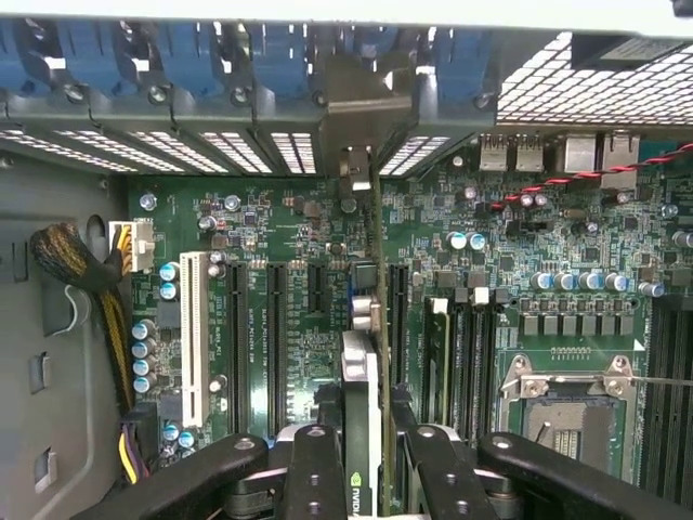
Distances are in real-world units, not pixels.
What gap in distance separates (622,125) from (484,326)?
110 mm

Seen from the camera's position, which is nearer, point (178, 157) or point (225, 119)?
point (225, 119)

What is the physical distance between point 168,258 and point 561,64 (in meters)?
0.186

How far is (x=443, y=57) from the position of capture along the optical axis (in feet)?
0.310

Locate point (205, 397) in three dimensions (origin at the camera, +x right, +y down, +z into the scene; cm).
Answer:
(-7.0, 6.6, 21.2)

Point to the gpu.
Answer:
(363,367)

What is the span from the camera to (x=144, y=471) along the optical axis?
0.185 metres

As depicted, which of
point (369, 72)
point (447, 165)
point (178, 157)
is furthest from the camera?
point (447, 165)

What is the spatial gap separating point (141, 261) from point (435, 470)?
165mm

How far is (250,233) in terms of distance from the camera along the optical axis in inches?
8.51

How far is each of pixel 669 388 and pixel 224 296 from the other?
0.244m

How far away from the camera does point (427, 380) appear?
0.223m

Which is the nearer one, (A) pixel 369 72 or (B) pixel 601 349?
(A) pixel 369 72

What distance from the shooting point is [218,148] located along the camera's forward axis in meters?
0.143

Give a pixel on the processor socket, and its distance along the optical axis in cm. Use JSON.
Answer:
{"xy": [569, 400], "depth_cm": 22.7}

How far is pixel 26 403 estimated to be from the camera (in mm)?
152

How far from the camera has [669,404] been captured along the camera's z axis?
23.1cm

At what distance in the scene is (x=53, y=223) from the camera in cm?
16.5

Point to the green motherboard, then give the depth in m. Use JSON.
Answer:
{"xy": [292, 226], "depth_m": 0.217}

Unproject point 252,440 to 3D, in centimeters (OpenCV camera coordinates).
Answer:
(-2.2, 4.2, 10.2)
